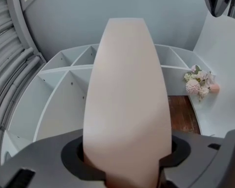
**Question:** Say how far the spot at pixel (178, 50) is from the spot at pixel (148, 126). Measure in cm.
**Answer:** 65.8

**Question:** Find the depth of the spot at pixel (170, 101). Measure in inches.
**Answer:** 19.3

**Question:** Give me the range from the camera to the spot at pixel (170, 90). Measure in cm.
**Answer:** 38.5

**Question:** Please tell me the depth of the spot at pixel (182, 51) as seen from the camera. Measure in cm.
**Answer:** 39.2

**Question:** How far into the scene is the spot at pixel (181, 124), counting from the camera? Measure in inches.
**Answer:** 15.0

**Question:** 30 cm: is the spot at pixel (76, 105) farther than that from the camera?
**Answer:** yes

